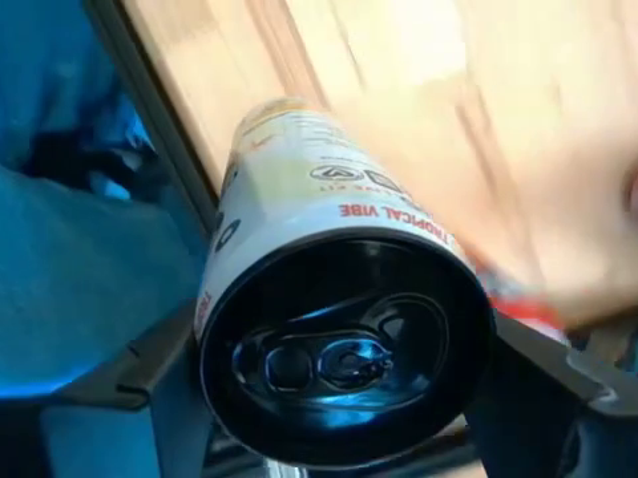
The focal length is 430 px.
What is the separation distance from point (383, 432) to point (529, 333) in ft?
0.11

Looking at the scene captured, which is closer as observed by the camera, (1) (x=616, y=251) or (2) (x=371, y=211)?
(2) (x=371, y=211)

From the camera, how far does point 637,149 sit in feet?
0.96

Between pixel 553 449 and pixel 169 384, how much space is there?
0.06m

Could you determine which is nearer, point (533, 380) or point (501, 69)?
point (533, 380)

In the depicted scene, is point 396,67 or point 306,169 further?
point 396,67

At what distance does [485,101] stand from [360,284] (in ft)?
0.84

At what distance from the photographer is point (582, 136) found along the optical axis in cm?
29.3

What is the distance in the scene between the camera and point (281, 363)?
78 millimetres

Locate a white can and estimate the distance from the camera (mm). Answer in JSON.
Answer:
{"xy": [332, 266], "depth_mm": 73}

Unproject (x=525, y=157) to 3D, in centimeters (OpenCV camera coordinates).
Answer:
(14.0, -5.5, 29.7)

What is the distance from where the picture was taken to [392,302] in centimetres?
7.8

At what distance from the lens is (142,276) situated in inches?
17.25

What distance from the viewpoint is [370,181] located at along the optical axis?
93 millimetres

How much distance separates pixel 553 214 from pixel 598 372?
10.57 inches

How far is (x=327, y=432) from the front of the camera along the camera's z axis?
0.274 ft

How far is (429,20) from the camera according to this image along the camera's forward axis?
277 mm

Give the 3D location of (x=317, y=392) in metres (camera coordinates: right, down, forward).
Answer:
(0.000, 0.029, 0.080)
